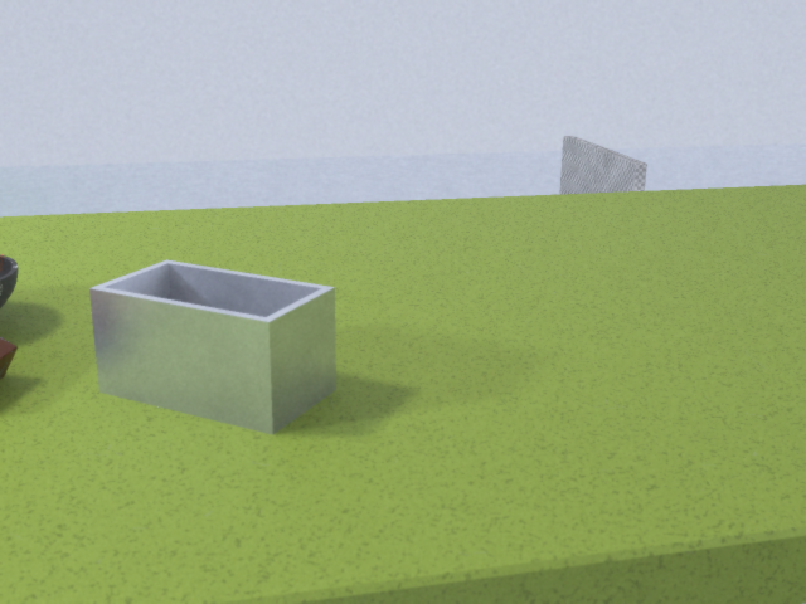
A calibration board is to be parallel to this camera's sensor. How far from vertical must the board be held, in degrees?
18
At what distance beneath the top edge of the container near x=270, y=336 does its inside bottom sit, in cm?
4.2
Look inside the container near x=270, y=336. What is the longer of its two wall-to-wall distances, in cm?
8.0
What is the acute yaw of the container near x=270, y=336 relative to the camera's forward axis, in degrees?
64
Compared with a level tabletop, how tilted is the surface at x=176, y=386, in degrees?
90
